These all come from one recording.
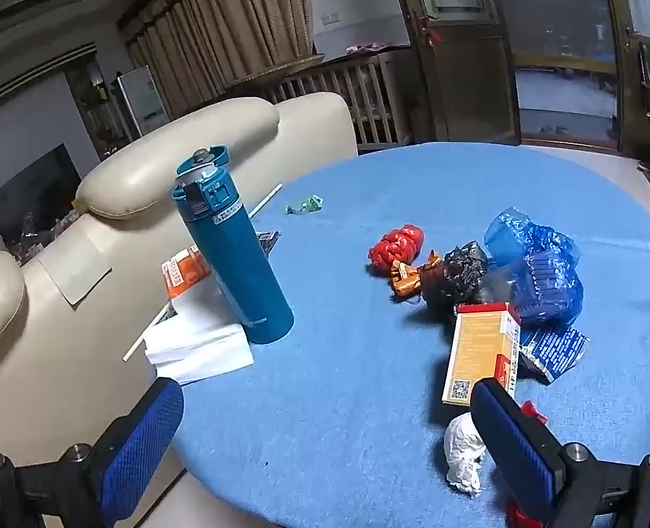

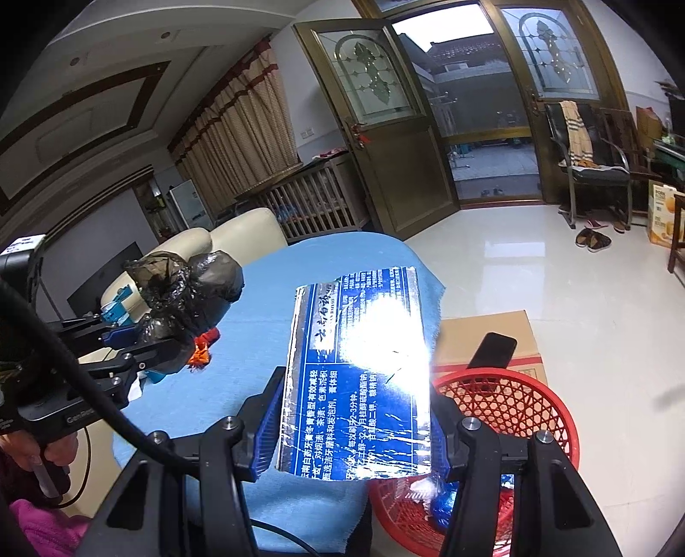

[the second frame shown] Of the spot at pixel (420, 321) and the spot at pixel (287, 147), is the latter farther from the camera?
Yes.
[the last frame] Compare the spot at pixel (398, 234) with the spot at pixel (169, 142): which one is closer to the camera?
The spot at pixel (398, 234).
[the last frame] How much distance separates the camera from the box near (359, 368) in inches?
3.7 inches.
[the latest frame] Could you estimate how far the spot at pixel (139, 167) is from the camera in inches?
127.4 inches.
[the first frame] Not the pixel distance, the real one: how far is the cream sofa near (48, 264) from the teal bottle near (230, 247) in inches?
18.1 inches.
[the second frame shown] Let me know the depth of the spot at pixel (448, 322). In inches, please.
23.4 inches.
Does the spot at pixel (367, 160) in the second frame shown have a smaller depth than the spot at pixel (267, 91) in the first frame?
Yes.
